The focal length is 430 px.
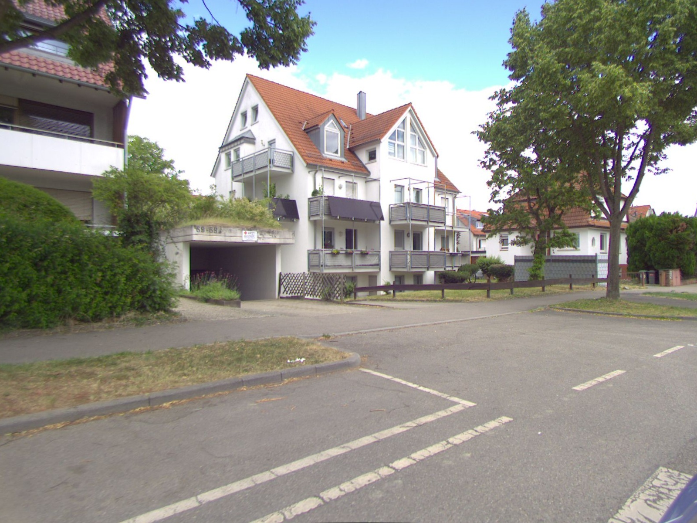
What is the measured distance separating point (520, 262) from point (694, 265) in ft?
43.3

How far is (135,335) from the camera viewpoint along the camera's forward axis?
24.3 feet

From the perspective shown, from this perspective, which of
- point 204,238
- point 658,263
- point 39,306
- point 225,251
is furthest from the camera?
point 658,263

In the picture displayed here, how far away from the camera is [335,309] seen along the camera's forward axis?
12.2m

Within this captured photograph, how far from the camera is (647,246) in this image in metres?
29.5

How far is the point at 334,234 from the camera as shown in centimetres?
2485

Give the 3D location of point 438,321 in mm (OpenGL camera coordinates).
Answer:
(2188, -1400, -10394)

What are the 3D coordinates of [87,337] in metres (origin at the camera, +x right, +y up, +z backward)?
(-4.23, -1.18, -7.23)

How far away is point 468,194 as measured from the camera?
103 ft

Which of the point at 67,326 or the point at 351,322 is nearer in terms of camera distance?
the point at 67,326

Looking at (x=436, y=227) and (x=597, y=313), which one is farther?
(x=436, y=227)

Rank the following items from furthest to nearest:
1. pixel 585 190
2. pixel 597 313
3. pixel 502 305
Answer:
pixel 585 190, pixel 502 305, pixel 597 313

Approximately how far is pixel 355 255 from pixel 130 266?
16.4 m

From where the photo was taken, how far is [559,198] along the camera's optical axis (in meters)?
20.2

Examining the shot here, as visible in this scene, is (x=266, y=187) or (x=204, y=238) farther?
(x=266, y=187)

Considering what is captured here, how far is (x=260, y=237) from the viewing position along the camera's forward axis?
16419mm

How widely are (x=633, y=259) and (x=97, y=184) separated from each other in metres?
33.4

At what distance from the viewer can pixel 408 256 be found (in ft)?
88.8

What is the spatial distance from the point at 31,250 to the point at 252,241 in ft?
30.0

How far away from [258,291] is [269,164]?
7.83 metres

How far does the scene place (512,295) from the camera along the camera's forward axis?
1634 centimetres

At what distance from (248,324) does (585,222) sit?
31682mm

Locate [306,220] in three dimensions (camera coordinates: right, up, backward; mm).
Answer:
(-2261, 2165, -23697)
